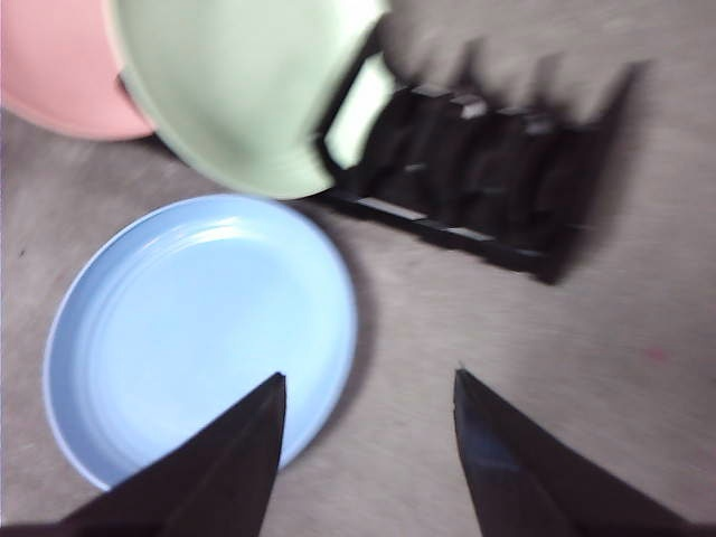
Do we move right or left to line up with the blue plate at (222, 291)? left
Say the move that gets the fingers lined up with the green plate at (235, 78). left 3.4 in, up 2.6 in
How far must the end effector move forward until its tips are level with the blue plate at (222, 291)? around 8.6 in
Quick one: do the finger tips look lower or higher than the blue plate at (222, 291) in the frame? lower
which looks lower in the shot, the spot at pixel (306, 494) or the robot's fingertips the spot at pixel (306, 494)
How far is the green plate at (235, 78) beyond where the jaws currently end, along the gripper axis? around 9.7 in
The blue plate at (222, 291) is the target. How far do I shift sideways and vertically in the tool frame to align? left 4.0 in, down 2.8 in
